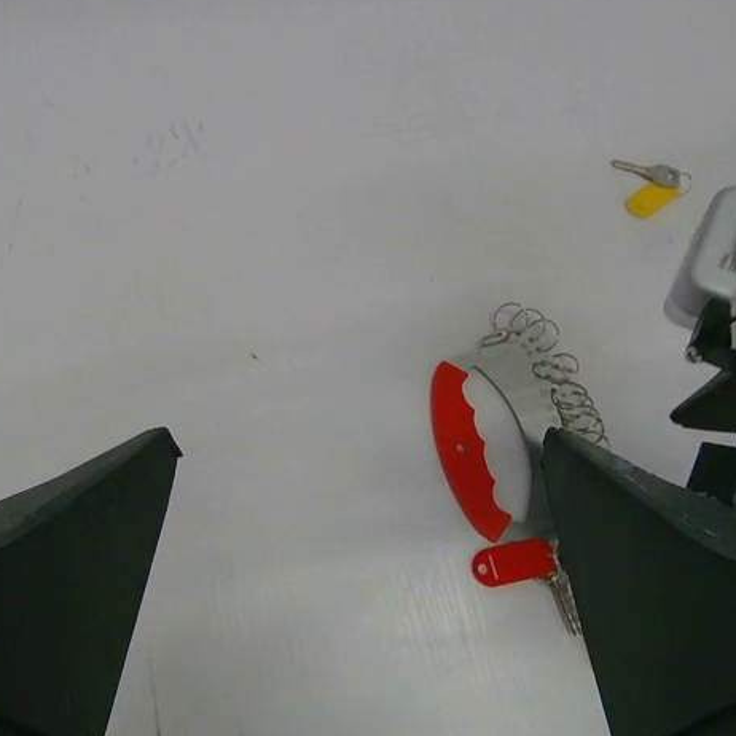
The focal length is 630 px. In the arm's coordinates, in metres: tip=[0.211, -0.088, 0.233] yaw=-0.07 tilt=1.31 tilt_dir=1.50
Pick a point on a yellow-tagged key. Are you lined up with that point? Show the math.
Yellow-tagged key: at (652, 198)
Where the gripper would land if lowered straight down: (356, 563)
Offset right in the picture ~ 0.225 m
Offset up in the picture ~ 0.270 m
Picture right, in the arm's axes = (cos(yaw), sin(yaw)) = (cos(-0.07), sin(-0.07)) = (0.998, -0.070)
Picture up, in the arm's axes = (-sin(yaw), cos(yaw)) = (0.070, 0.998)
Move = offset right * picture right + offset up * picture up = 0.225 * (0.998, -0.070) + 0.270 * (0.070, 0.998) = (0.243, 0.254) m
Target = tip + move = (0.211, -0.088) + (0.243, 0.254) = (0.454, 0.166) m
Distance to move = sqrt(0.243**2 + 0.254**2) = 0.352 m
Lined up (within 0.02 m)? 0.352 >= 0.02, so no
